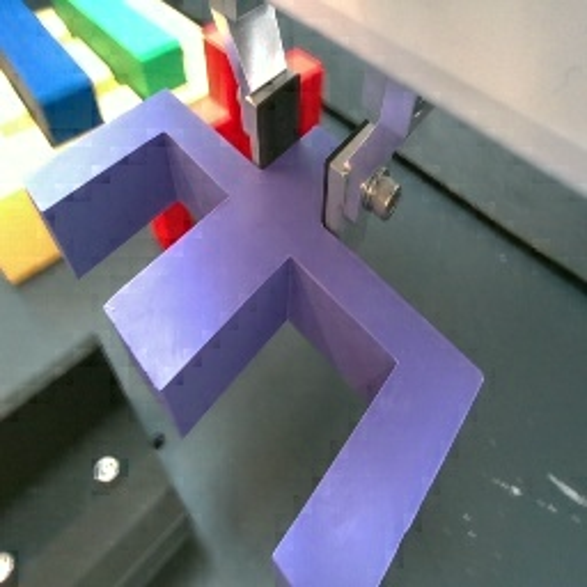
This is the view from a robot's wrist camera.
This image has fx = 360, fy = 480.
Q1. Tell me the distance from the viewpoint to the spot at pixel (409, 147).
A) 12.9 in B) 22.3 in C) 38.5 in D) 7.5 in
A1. A

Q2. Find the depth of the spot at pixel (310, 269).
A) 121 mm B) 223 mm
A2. A

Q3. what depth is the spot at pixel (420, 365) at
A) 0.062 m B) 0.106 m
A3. B

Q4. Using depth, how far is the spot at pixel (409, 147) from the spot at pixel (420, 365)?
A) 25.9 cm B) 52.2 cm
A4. A

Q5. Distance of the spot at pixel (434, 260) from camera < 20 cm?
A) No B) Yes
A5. A

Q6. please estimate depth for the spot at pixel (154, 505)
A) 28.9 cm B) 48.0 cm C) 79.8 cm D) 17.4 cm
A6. D

